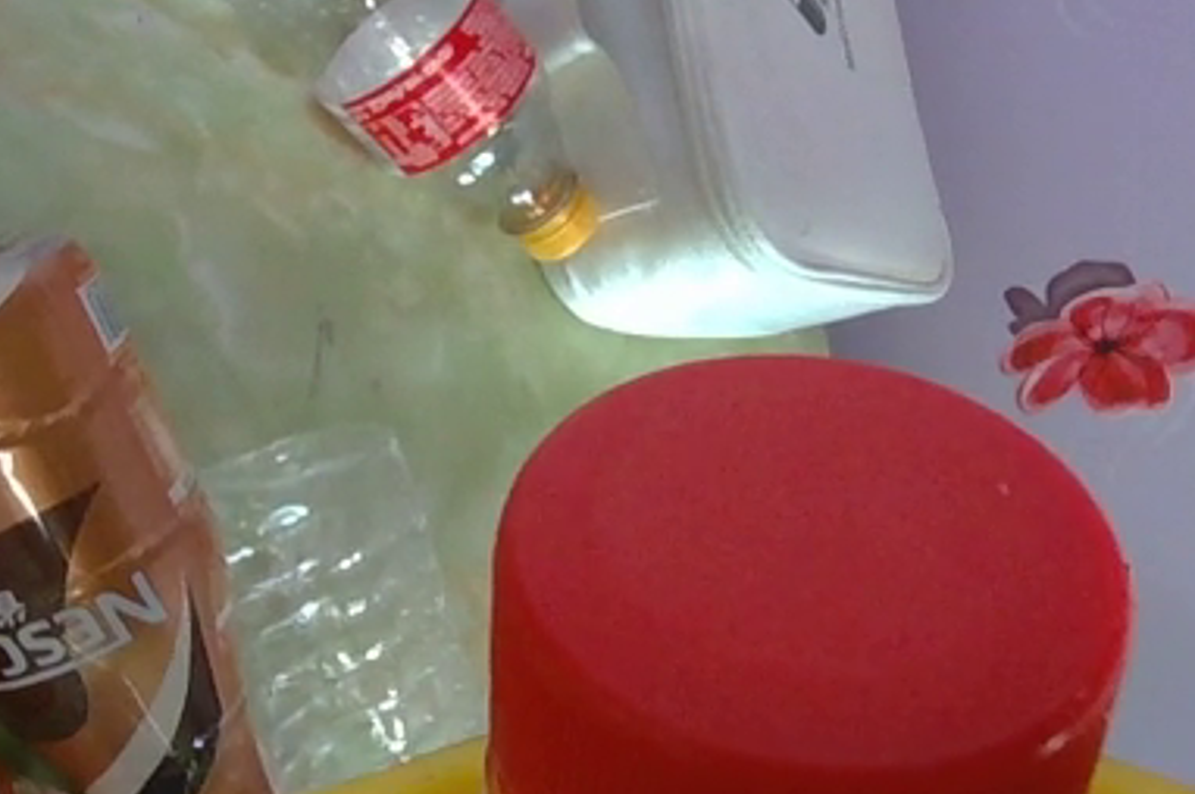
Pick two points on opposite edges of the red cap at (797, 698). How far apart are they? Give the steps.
Physical size ≈ 2.8 cm
Edges: (492, 686), (1108, 711)
Size in pixels = sqrt((1108 - 492)^2 + (711 - 686)^2) = 617 px
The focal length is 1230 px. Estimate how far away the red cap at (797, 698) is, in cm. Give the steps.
Distance = focal length * physical size / size in pixels = 1230 * 2.8 / 617 = 5.6 cm
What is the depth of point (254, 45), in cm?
37.2
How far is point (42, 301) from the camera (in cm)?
22.7
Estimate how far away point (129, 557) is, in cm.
23.9
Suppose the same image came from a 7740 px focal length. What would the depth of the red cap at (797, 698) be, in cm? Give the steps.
Distance = focal length * physical size / size in pixels = 7740 * 2.8 / 617 = 35.1 cm
